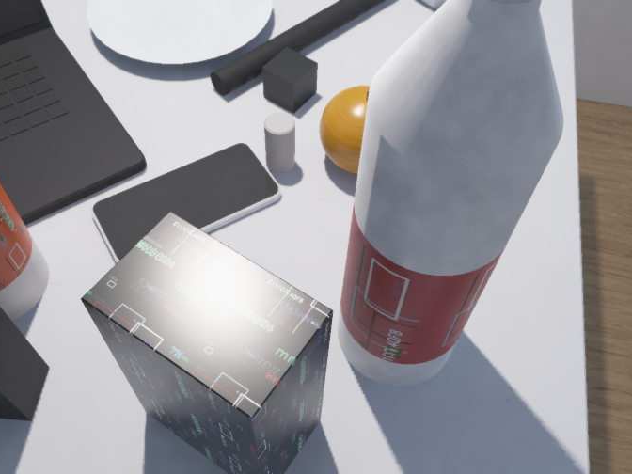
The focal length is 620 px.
In this image, which is closer: the cube at (290, 79) or the box at (215, 346)? Tell me briefly.
=> The box sits closer.
camera to the phone at (190, 196) distance pls
(Unit: cm) Tell me briefly.
=> About 53.1 cm.
Distance of point (466, 239) from the lens, in cm? Tell me briefly.
=> Its depth is about 29.5 cm.
